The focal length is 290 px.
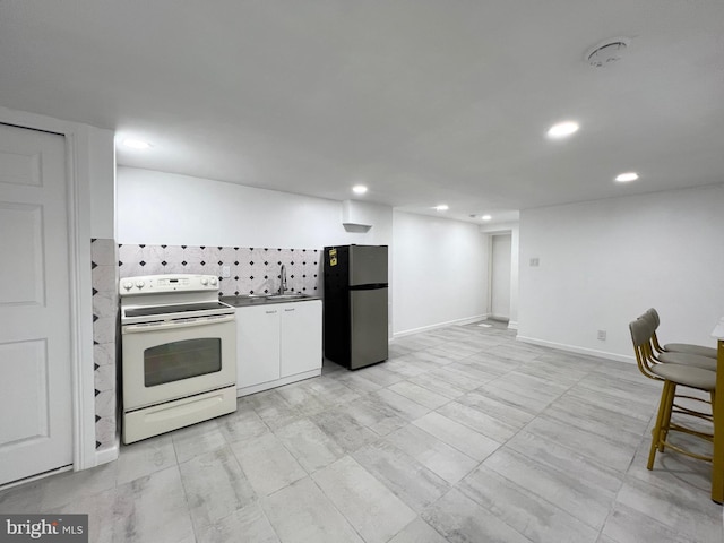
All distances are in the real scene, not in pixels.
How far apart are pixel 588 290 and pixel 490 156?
316 centimetres

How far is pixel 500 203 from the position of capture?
14.3ft

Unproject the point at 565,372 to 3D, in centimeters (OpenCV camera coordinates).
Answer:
(249, 124, 357)

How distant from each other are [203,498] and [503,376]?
314 centimetres

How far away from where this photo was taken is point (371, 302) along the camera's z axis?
3.76m

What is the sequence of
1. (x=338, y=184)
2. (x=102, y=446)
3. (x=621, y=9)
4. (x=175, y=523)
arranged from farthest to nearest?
(x=338, y=184) → (x=102, y=446) → (x=175, y=523) → (x=621, y=9)

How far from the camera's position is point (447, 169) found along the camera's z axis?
110 inches

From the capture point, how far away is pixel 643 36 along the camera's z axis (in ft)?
3.69

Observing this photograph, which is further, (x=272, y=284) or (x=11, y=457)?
(x=272, y=284)

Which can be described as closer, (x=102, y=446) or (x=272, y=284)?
(x=102, y=446)

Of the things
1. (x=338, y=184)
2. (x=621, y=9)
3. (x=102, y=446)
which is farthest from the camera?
(x=338, y=184)

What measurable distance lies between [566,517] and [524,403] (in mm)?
1329

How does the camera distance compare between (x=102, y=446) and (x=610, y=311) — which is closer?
(x=102, y=446)

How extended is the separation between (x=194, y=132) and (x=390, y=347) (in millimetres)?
3773

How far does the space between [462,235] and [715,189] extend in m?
3.58

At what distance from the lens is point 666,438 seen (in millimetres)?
2219

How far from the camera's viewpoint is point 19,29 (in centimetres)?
112

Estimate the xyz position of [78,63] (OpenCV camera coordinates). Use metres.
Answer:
(-1.29, -0.94, 1.32)

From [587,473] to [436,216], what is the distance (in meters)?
4.59

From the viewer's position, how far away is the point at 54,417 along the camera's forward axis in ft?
6.08

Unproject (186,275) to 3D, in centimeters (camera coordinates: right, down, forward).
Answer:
(-170, 4, 281)

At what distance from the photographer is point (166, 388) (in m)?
2.24

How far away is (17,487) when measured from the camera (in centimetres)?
173
